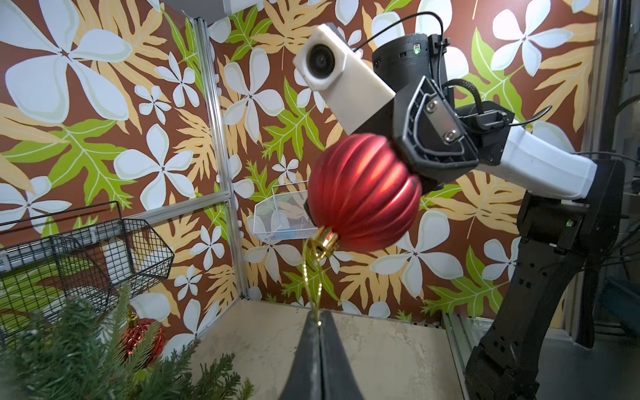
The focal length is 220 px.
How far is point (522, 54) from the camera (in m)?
0.504
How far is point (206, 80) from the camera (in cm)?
77.6
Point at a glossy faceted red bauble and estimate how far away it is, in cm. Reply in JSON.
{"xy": [365, 190], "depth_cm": 9.3}
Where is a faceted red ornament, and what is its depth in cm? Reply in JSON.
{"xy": [134, 334], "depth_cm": 26.5}
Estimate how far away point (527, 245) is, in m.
0.364
